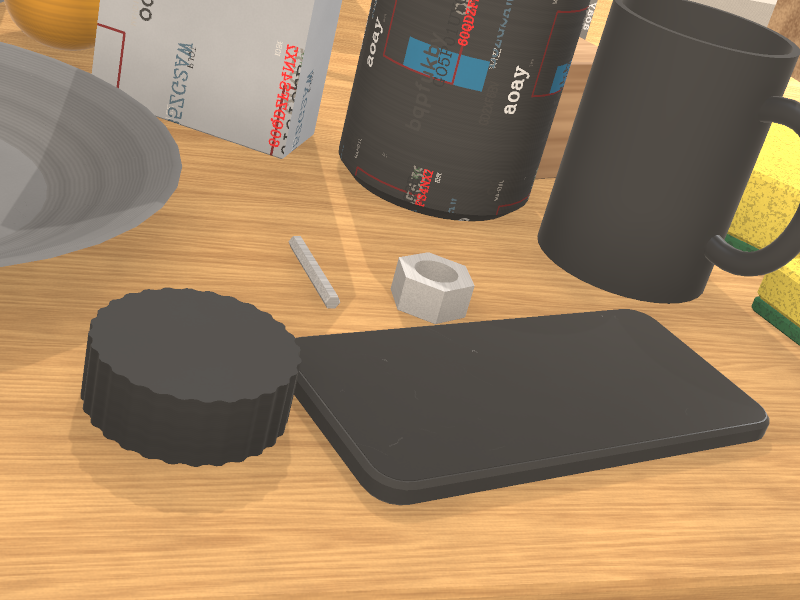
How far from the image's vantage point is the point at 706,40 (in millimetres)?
489

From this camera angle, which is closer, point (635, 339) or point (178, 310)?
point (178, 310)

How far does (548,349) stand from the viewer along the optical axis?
15.64 inches

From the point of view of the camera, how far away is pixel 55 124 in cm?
45.8

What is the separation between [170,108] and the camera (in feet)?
1.690

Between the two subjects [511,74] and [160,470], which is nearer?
[160,470]

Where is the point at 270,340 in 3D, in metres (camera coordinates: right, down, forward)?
(-0.037, 0.012, 0.335)

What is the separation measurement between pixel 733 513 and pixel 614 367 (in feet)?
0.222

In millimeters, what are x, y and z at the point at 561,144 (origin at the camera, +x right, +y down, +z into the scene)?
(78, -75, 560)

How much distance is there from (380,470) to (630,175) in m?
0.189

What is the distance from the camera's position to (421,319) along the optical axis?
41.2 cm

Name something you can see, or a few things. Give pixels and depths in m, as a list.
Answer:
- cap (189, 376): 0.309 m

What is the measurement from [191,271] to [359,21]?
1.241ft

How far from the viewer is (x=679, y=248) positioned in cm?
46.0

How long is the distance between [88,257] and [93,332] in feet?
0.278

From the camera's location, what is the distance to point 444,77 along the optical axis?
1.512ft

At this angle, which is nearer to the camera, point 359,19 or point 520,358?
point 520,358

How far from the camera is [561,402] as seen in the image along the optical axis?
0.368 m
